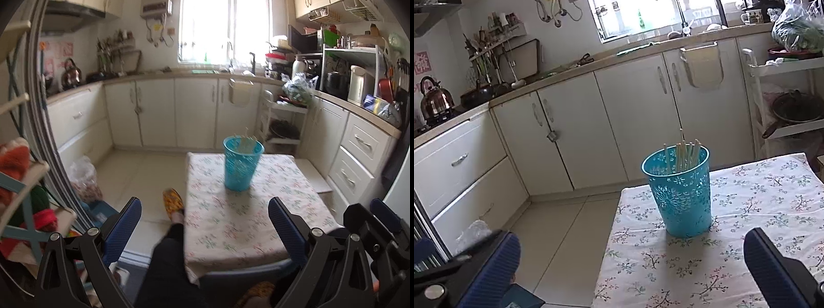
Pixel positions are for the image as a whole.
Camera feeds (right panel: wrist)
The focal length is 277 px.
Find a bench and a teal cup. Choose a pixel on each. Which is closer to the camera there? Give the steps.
Bench: at (722, 281), depth ≈ 41.4 cm
Teal cup: at (680, 193), depth ≈ 49.7 cm
Depths: 41.4 < 49.7
Answer: bench
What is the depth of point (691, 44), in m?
1.240
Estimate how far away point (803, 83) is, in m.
1.163
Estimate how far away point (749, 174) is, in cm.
69.1
